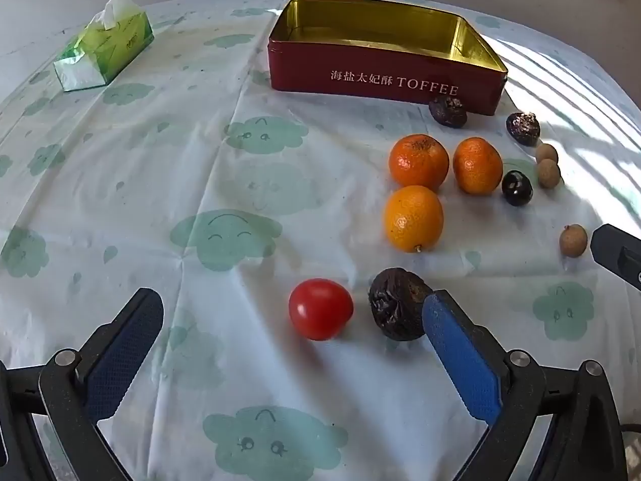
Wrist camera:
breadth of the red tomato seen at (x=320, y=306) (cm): 3.0
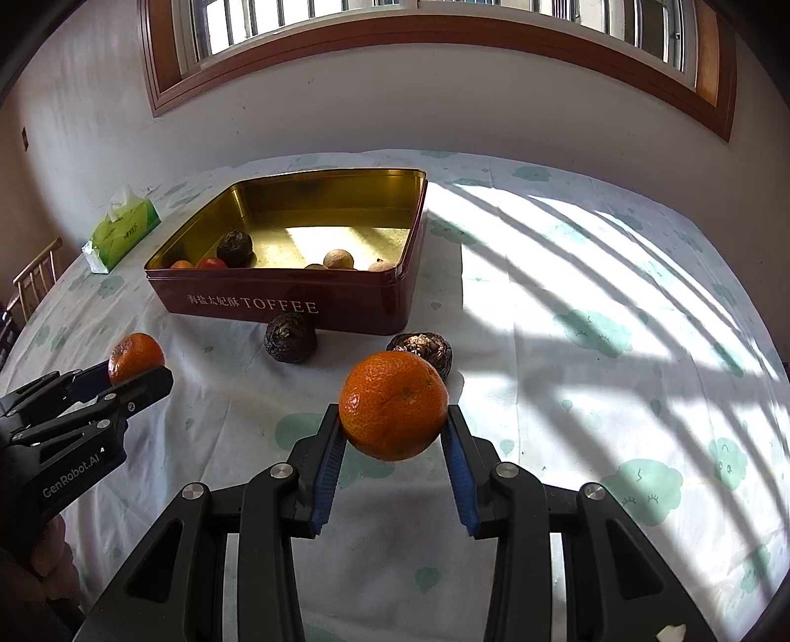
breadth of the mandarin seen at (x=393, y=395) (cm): 3.8
